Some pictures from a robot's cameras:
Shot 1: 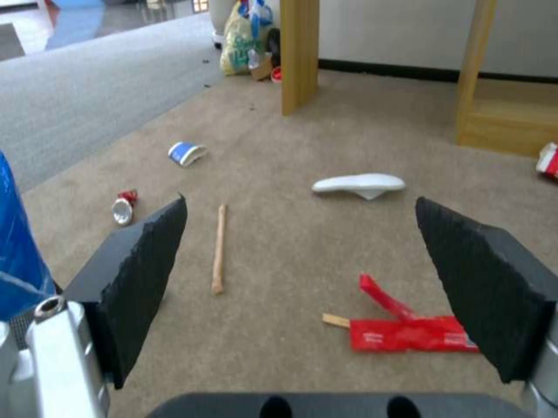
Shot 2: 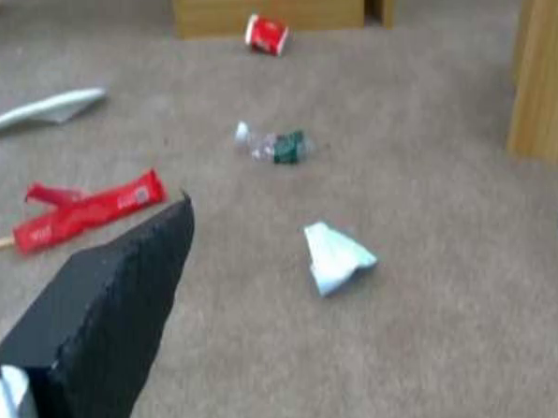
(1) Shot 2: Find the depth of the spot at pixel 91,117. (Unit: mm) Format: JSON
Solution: {"answer_mm": 1137}
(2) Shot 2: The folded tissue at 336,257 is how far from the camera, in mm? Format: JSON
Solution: {"answer_mm": 694}
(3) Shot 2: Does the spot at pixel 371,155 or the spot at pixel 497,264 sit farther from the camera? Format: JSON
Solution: {"answer": "spot at pixel 371,155"}
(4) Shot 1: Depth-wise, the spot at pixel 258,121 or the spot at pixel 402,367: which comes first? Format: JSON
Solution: {"answer": "spot at pixel 402,367"}
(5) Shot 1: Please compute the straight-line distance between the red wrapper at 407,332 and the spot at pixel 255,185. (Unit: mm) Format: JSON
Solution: {"answer_mm": 542}
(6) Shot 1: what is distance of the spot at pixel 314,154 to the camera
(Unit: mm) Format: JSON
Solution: {"answer_mm": 995}
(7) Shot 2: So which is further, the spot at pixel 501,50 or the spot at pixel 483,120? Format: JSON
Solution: {"answer": "spot at pixel 501,50"}
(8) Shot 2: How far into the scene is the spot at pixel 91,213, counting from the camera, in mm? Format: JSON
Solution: {"answer_mm": 843}
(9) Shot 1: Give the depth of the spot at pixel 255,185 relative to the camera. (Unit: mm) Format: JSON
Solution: {"answer_mm": 876}
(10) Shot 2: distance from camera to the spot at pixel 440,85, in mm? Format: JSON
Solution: {"answer_mm": 1157}
